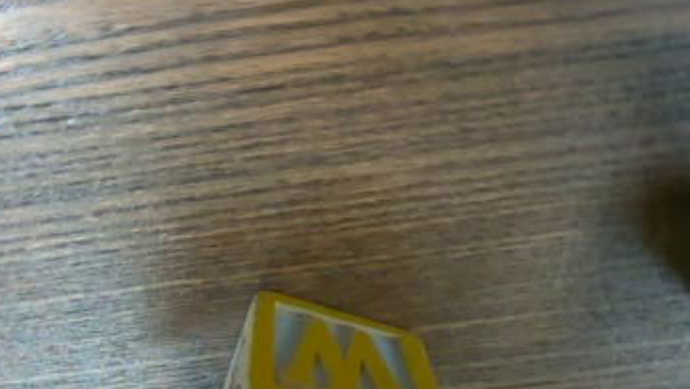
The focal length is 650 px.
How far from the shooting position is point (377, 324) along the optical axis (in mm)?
112

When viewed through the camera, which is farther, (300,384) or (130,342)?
(130,342)

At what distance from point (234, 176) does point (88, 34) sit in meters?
0.030

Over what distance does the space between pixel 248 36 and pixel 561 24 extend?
4.6 centimetres

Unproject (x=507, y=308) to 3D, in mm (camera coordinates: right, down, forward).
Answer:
(28, 20, 114)

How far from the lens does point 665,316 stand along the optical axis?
11.6cm

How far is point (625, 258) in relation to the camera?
112mm

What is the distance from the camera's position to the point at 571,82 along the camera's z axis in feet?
0.333

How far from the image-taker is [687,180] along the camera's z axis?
0.353 ft

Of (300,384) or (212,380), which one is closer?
(300,384)

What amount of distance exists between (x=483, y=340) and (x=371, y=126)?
44mm

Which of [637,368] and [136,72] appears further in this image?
[637,368]

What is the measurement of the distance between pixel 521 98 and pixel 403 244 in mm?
30

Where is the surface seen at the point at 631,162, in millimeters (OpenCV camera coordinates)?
(46, -5, 106)

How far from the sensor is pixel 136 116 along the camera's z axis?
100 millimetres

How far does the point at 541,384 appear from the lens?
11.9cm

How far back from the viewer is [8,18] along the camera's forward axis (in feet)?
0.310

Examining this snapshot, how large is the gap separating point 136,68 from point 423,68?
4.3 cm

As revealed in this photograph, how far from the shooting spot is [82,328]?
111mm

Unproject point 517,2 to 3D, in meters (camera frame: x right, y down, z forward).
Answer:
(0.025, -0.028, 0.097)
